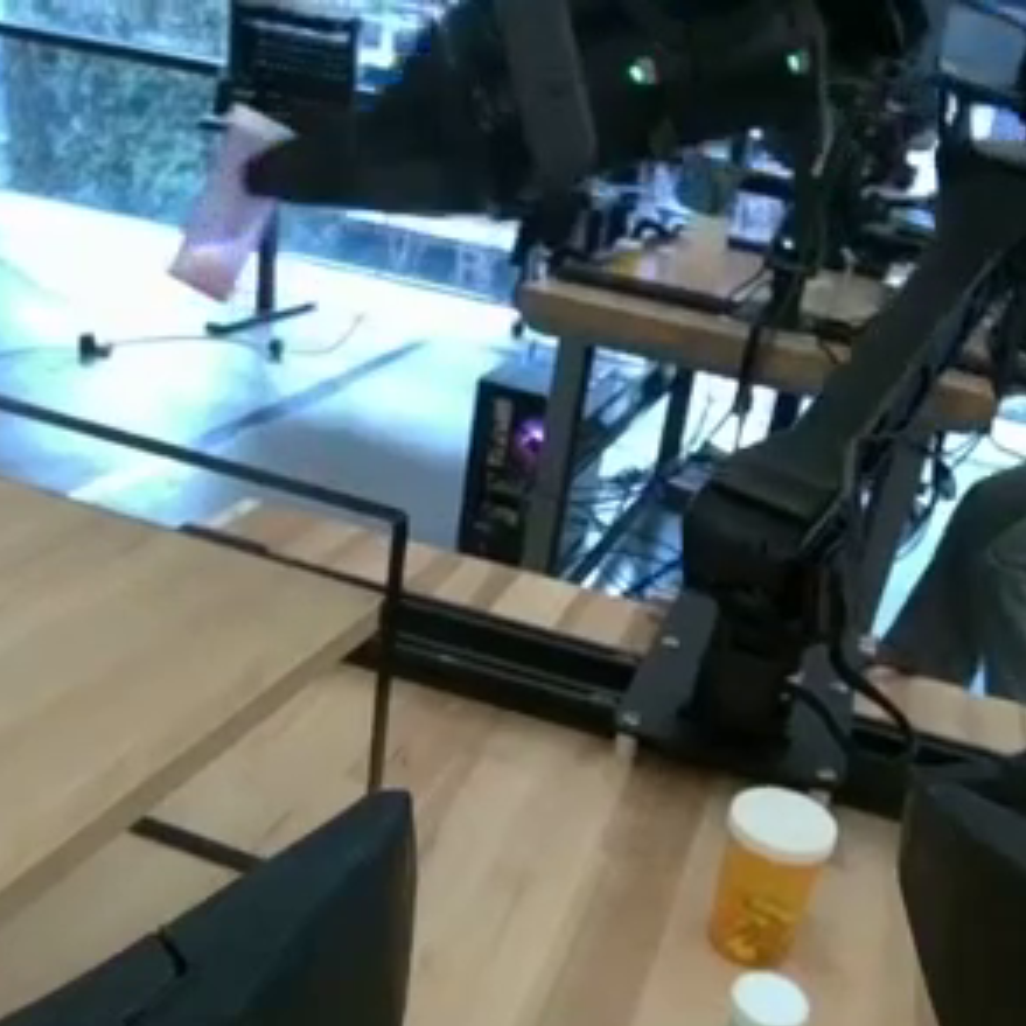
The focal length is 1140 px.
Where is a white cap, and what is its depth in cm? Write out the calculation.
Location: (779, 824)
Edges: (730, 826), (835, 826)
Apparent size = 835 - 730 = 105 px
Real size ≈ 4.5 cm
Depth = focal length · real size / apparent size = 1140 · 4.5 / 105 = 48.9 cm
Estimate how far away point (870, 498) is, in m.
0.62
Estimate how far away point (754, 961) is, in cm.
49.1
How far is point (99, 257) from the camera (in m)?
4.74
